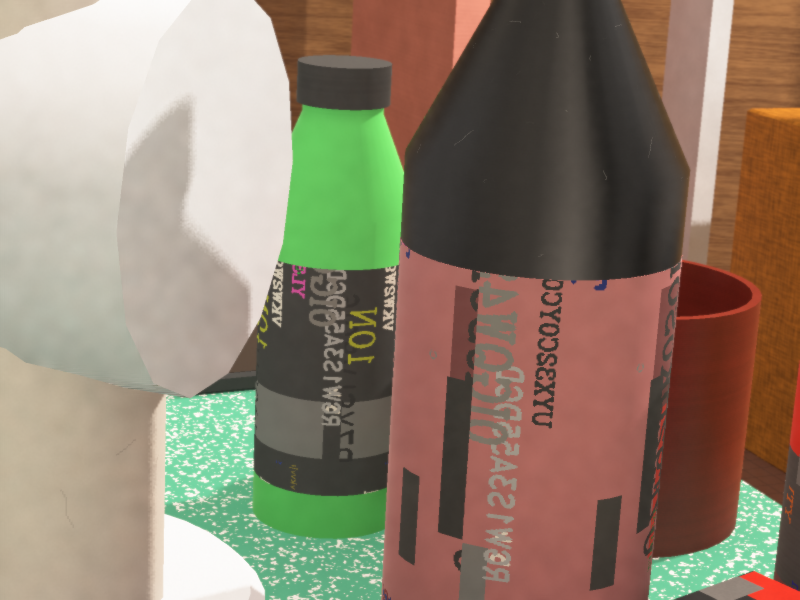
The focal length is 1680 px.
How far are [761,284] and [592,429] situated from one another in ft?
6.801

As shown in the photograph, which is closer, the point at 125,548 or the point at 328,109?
the point at 125,548

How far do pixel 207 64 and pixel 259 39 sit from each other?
0.029 meters

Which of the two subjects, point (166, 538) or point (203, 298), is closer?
point (203, 298)

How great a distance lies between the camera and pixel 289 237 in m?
0.526

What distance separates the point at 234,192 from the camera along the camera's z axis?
0.392 m

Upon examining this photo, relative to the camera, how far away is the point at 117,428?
39.0 centimetres

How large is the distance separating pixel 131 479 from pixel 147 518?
0.049 ft

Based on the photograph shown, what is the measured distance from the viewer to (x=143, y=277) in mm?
352

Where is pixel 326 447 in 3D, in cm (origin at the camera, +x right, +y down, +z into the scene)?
(-2.4, 4.7, 54.0)

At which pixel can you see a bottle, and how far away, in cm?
[331,311], 52.8 cm

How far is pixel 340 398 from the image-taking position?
53.6 cm

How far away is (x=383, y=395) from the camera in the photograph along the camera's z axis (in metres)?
0.543

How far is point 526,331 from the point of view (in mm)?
385

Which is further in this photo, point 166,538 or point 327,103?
point 327,103

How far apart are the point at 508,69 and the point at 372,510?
21.0 centimetres

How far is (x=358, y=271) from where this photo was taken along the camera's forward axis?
525 mm

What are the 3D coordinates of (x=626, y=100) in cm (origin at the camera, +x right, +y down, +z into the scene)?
(5.2, -4.6, 38.5)
